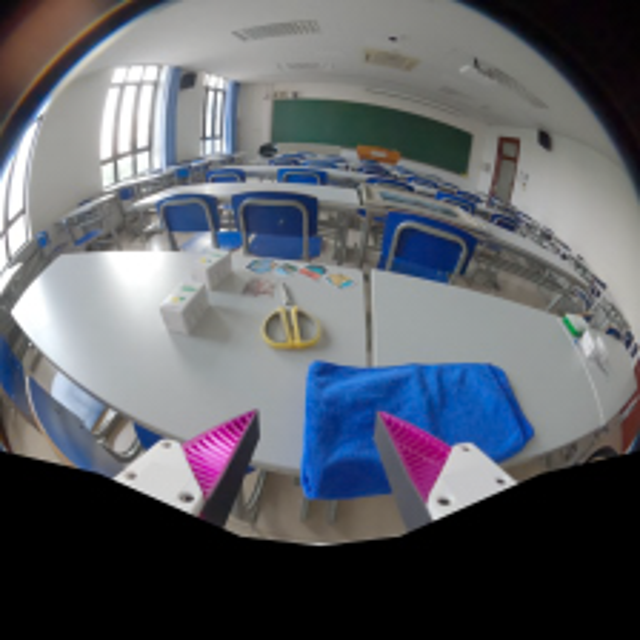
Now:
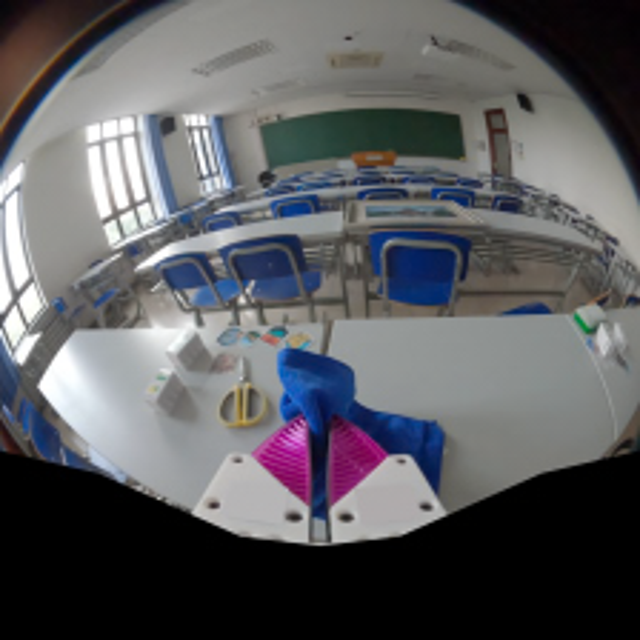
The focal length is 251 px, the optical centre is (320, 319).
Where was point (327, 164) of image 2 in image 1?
[330, 149]
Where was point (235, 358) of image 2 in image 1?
[273, 284]
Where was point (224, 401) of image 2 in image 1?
[267, 321]
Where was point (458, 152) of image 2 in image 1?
[461, 168]
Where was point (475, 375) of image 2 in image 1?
[497, 336]
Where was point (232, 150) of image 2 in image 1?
[241, 117]
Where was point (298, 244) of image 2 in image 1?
[315, 206]
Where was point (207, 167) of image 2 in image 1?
[211, 128]
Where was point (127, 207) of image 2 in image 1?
[127, 152]
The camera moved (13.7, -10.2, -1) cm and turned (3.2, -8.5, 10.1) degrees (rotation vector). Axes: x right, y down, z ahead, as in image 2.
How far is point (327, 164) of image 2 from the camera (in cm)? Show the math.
In image 1: (330, 149)
Lens distortion: too large to triangulate
Estimated depth ≈ 566.8 cm
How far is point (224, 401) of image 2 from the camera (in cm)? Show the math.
In image 1: (267, 321)
Lens distortion: too large to triangulate
Estimated depth ≈ 37.1 cm
